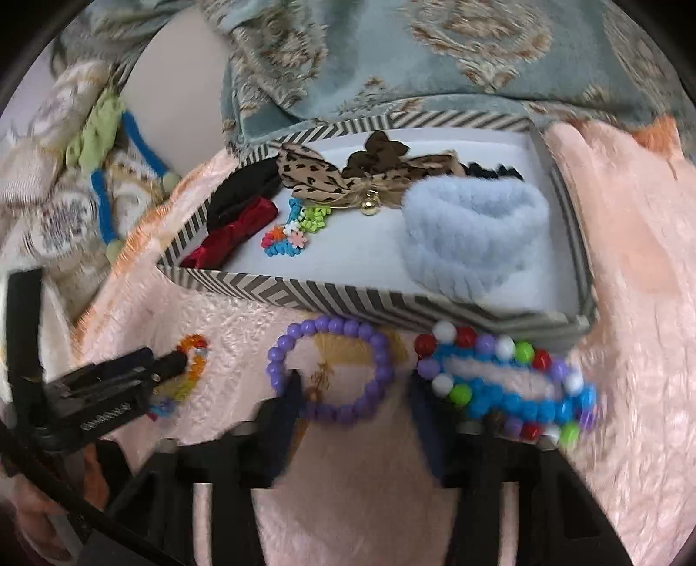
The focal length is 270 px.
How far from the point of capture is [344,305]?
13.2cm

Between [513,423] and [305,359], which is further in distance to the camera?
[305,359]

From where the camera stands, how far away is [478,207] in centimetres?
11.0

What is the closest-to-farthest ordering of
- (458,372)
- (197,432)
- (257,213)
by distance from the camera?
(458,372)
(197,432)
(257,213)

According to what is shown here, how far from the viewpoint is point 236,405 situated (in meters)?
0.142

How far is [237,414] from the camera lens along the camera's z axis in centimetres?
13.8

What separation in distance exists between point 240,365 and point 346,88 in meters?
0.406

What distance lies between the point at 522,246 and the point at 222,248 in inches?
8.56

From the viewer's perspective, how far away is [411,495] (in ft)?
0.291

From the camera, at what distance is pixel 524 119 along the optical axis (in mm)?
167

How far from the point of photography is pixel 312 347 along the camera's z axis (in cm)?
15.0

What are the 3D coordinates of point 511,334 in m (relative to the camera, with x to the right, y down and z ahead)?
(0.066, 0.010, 0.096)

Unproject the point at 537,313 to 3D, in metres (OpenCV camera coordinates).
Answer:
(0.069, 0.001, 0.082)

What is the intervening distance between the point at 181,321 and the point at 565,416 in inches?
10.80

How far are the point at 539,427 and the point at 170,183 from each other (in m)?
0.921

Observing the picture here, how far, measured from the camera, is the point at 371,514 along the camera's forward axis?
8.8 centimetres

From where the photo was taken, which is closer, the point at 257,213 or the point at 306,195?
the point at 306,195

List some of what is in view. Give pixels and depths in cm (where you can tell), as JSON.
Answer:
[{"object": "purple bead bracelet", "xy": [333, 370]}, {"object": "striped box", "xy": [305, 298], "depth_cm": 14.2}]
